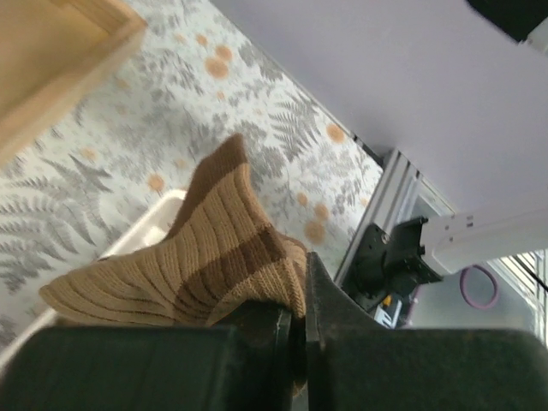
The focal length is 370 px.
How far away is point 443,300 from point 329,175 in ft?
1.055

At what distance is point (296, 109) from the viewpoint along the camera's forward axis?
65.8 cm

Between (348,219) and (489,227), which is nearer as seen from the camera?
(489,227)

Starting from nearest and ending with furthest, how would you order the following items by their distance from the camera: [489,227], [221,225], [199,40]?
[221,225] < [489,227] < [199,40]

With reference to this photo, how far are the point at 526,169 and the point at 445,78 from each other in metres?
0.244

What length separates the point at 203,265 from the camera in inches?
4.54

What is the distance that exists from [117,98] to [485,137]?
2.047 feet

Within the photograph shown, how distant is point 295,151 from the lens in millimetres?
619

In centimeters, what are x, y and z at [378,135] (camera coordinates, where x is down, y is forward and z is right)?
(-14.7, 75.9, 22.0)

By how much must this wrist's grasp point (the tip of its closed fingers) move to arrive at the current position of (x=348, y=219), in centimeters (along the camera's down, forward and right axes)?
(0.4, 47.1, 11.7)

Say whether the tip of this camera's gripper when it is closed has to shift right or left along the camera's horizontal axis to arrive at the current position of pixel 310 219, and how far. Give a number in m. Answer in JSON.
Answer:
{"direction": "right", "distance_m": 0.047}

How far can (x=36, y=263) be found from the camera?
1.256ft

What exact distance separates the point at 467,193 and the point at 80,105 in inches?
28.48

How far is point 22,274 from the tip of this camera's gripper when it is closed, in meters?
0.341

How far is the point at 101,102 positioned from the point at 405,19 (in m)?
0.482

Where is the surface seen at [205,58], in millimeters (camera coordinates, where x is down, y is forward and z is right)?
(-233, 597, -106)

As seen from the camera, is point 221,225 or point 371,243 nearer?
point 221,225

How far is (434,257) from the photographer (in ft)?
1.424

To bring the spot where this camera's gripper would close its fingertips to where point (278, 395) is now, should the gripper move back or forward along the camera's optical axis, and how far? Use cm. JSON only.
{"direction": "back", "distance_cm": 9.1}

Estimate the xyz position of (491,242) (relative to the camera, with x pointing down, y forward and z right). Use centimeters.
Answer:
(4.1, 38.6, 24.2)

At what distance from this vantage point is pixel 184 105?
542 mm

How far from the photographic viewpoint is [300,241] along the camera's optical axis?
1.811 ft

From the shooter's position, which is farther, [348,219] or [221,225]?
[348,219]

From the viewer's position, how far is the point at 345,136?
0.698m

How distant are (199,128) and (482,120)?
501 mm

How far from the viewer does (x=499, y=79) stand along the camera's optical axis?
584 mm

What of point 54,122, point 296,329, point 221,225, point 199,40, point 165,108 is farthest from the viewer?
point 199,40
